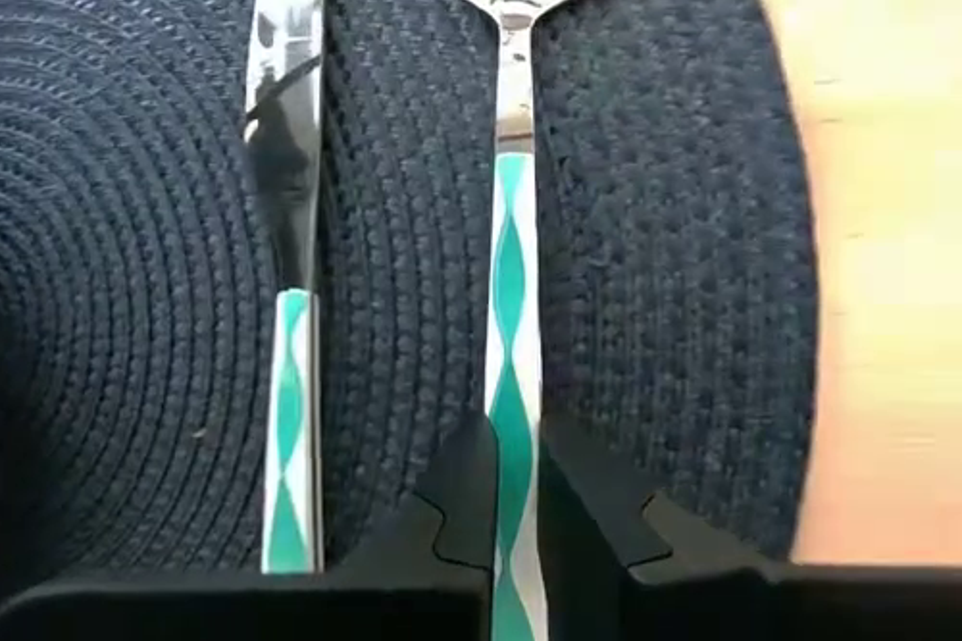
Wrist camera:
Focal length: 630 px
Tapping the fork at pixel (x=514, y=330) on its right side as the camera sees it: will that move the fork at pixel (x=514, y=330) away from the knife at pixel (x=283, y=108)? no
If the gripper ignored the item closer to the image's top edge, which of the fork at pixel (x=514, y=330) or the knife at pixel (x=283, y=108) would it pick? the fork
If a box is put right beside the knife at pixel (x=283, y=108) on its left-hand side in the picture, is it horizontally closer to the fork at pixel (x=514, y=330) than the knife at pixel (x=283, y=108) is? no
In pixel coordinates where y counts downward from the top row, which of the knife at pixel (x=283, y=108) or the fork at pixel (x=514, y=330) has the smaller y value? the knife
